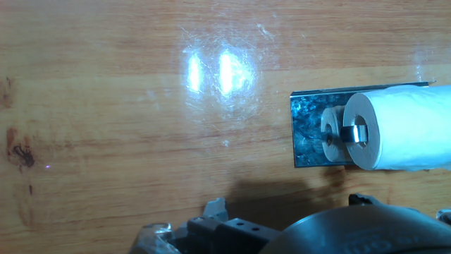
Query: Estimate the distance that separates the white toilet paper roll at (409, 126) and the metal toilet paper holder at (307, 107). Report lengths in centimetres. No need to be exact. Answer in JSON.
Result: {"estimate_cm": 13}
